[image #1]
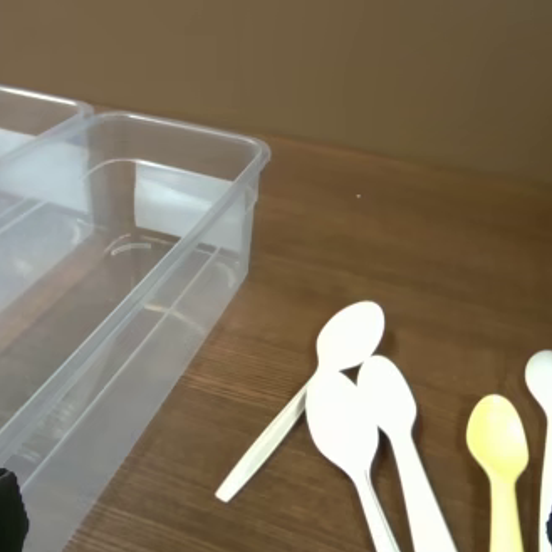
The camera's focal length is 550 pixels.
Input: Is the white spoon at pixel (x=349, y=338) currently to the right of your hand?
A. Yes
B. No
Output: A
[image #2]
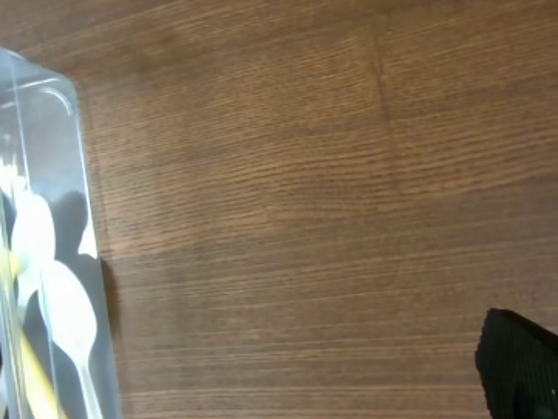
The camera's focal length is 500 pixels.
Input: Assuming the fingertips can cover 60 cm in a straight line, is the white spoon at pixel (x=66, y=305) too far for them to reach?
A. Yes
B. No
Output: B
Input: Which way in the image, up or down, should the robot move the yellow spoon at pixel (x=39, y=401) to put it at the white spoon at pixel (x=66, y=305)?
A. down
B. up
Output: B
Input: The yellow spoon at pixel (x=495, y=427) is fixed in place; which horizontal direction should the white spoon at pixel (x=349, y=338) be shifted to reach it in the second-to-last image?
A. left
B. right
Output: B
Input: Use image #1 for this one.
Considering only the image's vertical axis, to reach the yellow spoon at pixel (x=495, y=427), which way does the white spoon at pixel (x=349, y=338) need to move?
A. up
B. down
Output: B
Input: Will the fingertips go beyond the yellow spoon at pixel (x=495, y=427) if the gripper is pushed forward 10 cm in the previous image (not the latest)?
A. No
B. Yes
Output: A
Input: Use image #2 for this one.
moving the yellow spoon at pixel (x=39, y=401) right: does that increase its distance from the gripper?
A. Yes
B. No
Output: B
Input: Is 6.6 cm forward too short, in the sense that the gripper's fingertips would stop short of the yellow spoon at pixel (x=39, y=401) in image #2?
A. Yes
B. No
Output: A
